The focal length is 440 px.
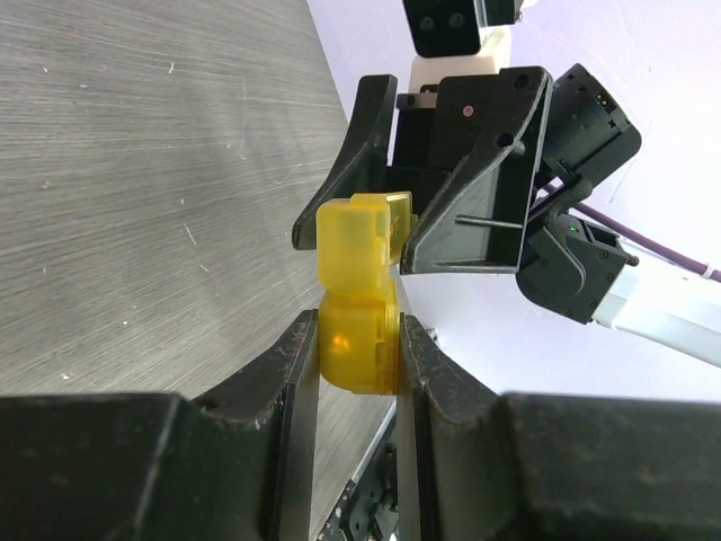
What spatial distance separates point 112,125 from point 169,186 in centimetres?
5.2

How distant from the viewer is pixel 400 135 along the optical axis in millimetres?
265

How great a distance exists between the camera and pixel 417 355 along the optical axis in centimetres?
10.4

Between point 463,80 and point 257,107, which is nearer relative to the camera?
point 463,80

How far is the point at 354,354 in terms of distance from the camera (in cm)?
12.2

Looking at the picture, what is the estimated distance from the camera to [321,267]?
0.123m

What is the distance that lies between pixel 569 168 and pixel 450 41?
0.113 metres

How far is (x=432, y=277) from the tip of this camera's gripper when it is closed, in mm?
595

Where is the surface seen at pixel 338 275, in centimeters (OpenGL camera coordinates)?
(-0.6, -0.1, -12.2)

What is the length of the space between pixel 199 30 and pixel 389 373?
390 mm

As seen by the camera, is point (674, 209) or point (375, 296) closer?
point (375, 296)

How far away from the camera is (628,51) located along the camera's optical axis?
1.796 feet

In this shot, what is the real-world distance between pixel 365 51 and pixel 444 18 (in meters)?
0.462

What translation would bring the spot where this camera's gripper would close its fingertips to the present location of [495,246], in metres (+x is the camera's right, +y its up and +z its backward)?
(0.070, 0.030, -0.073)

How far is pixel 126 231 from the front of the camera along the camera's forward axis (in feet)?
0.898

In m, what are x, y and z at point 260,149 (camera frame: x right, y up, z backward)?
(-0.097, 0.119, -0.428)

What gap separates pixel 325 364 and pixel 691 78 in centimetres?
63.6

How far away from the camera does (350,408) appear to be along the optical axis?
45.7 cm

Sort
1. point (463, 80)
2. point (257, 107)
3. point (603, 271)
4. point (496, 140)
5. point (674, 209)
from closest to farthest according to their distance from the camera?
point (496, 140), point (463, 80), point (603, 271), point (257, 107), point (674, 209)

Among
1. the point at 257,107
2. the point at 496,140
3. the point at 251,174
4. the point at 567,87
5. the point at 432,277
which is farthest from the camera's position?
the point at 432,277

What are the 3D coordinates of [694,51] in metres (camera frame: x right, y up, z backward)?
(0.400, 0.265, -0.524)

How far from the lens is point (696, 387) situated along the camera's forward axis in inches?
24.97

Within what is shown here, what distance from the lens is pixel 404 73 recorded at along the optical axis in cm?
64.3

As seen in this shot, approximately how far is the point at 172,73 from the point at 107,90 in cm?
7.1

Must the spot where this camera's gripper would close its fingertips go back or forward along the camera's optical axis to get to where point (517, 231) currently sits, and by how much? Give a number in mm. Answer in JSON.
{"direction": "forward", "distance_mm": 69}

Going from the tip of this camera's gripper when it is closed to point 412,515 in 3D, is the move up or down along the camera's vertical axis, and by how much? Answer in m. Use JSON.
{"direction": "down", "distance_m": 0.029}

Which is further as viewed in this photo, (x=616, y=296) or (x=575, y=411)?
(x=616, y=296)
